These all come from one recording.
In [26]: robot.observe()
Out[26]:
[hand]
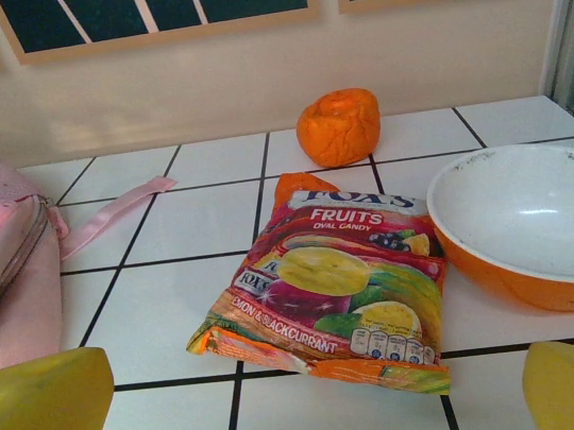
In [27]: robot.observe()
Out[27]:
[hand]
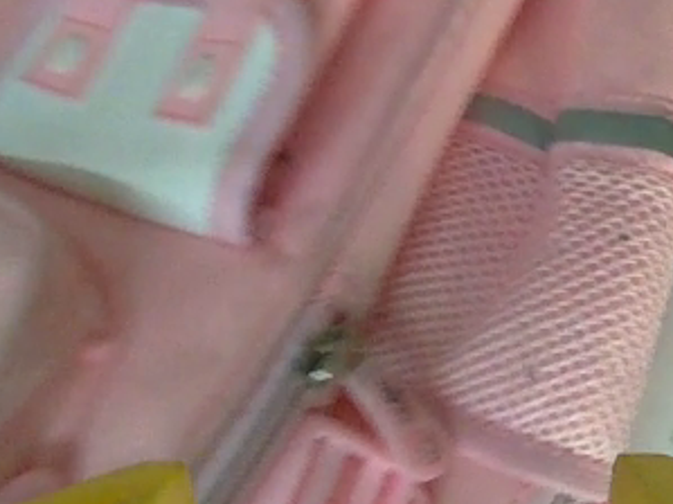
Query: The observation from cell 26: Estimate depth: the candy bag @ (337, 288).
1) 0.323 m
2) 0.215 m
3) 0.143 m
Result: 2
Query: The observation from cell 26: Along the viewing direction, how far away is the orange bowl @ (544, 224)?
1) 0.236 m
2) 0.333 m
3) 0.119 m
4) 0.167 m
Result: 1
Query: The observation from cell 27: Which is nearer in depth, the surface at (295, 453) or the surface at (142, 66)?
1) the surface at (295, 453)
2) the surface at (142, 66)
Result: 1
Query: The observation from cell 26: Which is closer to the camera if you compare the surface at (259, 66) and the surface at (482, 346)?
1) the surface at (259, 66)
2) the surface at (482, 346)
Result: 2
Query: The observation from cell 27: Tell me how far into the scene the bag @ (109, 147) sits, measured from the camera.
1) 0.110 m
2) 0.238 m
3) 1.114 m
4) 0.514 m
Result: 2
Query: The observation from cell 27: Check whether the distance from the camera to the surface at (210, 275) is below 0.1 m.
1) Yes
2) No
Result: 2
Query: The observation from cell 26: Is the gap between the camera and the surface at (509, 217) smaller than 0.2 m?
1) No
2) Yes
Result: 1
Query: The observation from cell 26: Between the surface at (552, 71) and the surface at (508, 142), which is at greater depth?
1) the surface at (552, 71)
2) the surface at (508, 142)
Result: 1
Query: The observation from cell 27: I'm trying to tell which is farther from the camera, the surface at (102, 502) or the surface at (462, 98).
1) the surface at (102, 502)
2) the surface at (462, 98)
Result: 2
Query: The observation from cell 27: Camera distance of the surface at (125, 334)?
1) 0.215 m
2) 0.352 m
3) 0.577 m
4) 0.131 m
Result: 1
